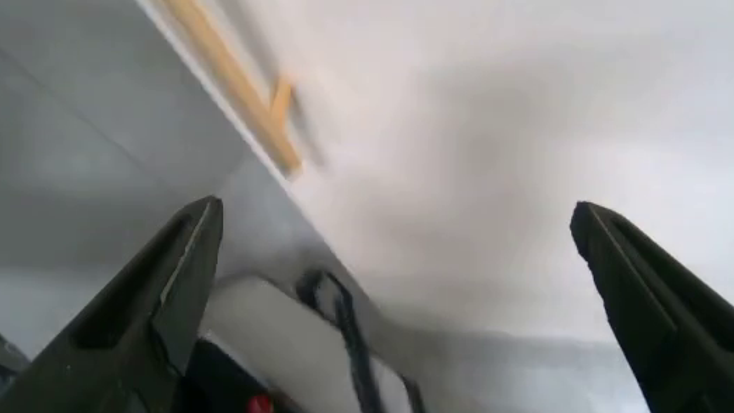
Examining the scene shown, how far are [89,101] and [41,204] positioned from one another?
17.4cm

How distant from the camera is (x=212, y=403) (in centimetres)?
53.6

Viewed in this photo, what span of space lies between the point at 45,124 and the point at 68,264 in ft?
0.836

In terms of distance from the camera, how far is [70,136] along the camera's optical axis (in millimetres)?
685

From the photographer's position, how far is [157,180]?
83.4 cm

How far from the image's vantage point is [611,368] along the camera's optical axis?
660 mm

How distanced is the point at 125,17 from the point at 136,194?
29.9cm

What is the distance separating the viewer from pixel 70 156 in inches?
27.43

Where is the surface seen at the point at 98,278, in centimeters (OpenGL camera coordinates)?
(-49.6, -13.4, -83.9)

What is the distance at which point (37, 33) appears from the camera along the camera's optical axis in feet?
1.954

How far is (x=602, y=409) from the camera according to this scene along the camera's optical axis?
0.646m

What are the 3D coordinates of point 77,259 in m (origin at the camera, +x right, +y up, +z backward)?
(-0.501, -0.092, -0.786)

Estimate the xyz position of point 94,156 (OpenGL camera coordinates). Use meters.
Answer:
(-0.431, 0.079, -0.725)

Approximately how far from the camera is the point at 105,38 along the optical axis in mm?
660

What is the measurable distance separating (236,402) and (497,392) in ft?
1.313

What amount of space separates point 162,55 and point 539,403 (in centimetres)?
79.8

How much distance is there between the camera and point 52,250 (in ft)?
2.438

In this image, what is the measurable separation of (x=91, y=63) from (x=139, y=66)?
6.9cm
